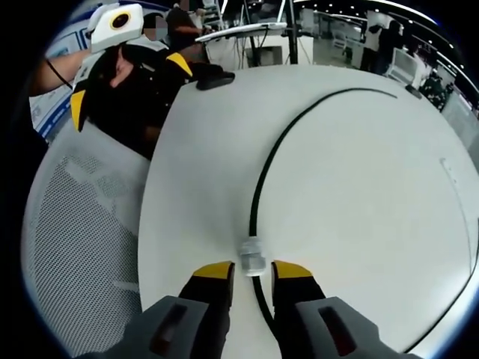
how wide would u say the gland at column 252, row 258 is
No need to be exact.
0.02 meters
